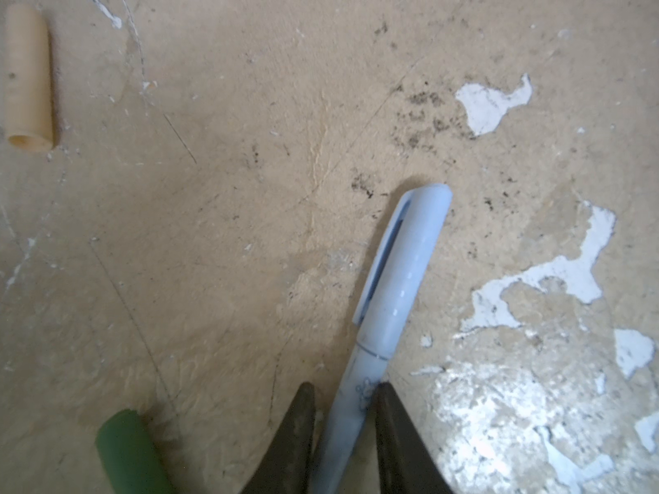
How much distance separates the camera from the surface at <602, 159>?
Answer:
approx. 100 mm
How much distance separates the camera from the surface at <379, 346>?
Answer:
approx. 89 mm
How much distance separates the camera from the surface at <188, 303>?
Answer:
approx. 109 mm
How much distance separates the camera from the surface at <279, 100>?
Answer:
approx. 116 mm
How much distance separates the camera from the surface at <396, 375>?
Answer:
approx. 98 mm
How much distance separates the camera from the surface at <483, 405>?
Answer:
approx. 94 mm
